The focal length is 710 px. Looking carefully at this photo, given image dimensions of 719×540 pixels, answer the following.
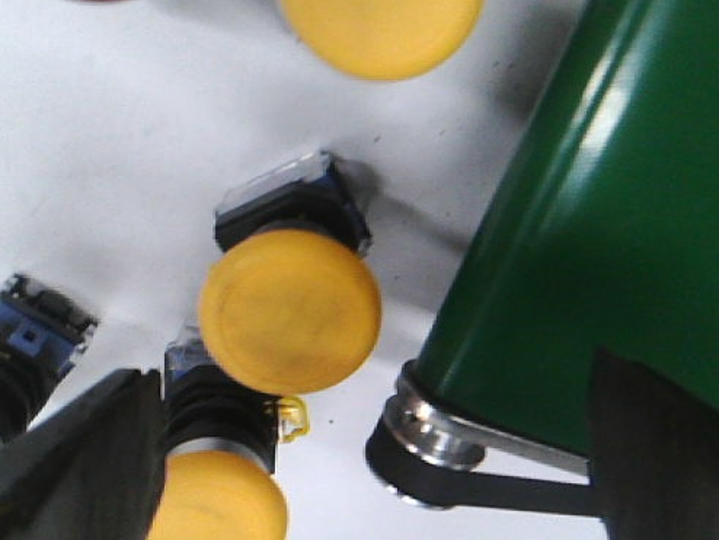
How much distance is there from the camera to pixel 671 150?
5.82 inches

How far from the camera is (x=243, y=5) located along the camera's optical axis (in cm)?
19.5

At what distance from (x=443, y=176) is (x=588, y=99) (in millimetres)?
76

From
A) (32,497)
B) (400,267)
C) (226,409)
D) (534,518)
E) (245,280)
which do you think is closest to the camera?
(32,497)

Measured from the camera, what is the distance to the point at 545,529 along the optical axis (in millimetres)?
272

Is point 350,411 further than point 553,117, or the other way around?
point 350,411

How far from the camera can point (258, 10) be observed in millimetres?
196

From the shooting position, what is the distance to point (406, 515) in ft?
0.87

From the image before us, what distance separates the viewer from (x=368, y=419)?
9.78 inches

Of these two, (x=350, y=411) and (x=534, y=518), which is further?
(x=534, y=518)

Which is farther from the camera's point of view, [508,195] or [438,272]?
[438,272]

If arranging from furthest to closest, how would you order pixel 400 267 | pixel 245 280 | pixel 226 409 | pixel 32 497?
pixel 400 267
pixel 226 409
pixel 245 280
pixel 32 497

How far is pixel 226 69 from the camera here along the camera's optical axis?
0.660 feet

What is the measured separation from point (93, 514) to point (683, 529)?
0.07 meters

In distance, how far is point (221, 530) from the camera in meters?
0.17

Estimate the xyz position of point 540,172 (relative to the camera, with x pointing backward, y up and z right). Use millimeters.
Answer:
(-150, 21, 38)

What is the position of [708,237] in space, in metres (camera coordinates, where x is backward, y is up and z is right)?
(-0.156, 0.007, 0.076)

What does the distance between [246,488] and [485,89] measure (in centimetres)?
12.8

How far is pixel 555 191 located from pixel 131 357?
14.9 centimetres

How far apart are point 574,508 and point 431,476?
0.05 meters

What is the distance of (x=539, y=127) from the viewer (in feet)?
0.49

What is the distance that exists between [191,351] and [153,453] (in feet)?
0.35

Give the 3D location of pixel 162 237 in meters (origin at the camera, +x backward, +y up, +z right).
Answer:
(-0.219, 0.010, -0.060)
